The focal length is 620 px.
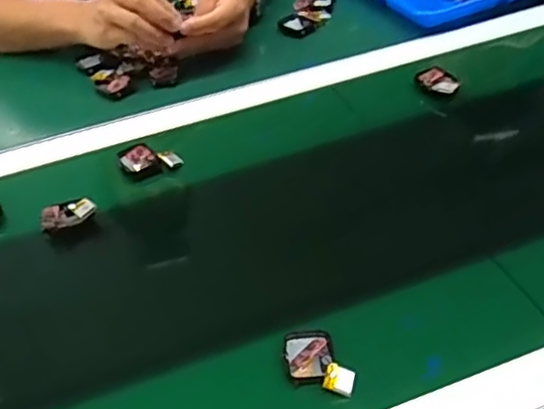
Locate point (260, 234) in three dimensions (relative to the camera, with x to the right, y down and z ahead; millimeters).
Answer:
(-17, 46, 899)

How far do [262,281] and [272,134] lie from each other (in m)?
0.244

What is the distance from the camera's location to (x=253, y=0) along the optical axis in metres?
0.835

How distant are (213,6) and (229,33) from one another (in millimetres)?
36

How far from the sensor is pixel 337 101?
74.0 centimetres

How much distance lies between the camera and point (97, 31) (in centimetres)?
74.6

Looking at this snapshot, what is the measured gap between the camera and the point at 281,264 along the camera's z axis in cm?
89.3

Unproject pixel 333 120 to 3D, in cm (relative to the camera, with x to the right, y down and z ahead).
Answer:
(7.1, -9.5, 74.9)

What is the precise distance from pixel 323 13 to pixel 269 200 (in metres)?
0.257

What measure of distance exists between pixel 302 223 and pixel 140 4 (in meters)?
0.351

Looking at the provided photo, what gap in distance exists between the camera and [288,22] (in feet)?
2.777

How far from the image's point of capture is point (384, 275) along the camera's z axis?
2.741ft

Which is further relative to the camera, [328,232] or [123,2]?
[328,232]

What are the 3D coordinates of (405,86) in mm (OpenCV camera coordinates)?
(149, -129, 726)

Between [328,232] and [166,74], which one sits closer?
[166,74]

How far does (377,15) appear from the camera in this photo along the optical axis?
0.857 m

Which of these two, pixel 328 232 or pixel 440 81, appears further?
pixel 328 232

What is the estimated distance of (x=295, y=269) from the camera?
0.887 meters

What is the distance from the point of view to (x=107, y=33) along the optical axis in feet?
2.411

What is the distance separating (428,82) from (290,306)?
1.179 feet

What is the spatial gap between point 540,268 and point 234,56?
45.7cm
